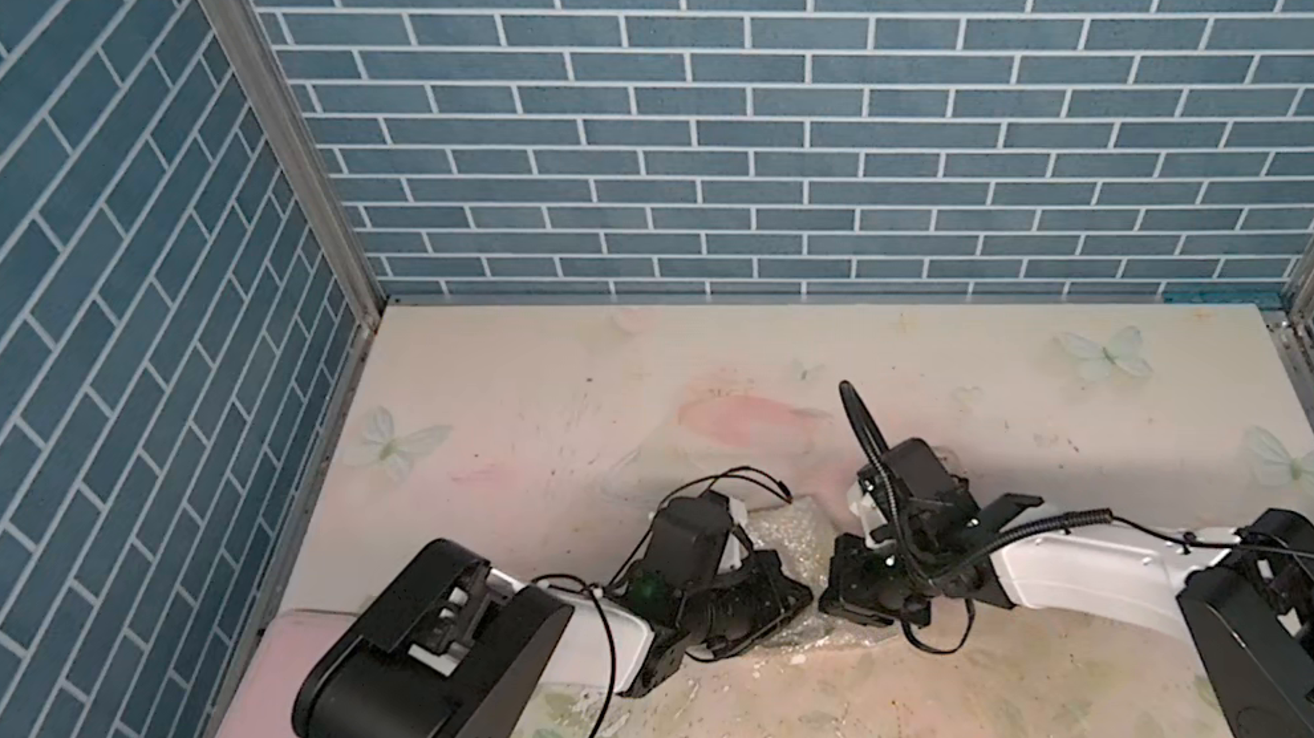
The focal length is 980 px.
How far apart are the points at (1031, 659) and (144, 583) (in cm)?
79.8
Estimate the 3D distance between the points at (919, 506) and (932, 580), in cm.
6.8
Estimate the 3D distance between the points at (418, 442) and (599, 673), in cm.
53.4
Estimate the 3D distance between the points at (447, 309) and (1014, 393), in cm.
71.9
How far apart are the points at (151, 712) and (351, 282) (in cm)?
55.0
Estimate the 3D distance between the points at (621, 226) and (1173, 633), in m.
0.829
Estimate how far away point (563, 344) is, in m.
1.209
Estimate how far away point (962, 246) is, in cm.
121.0
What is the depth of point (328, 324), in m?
1.190
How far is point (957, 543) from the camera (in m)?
0.713
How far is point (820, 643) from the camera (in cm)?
92.1
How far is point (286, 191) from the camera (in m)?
1.087
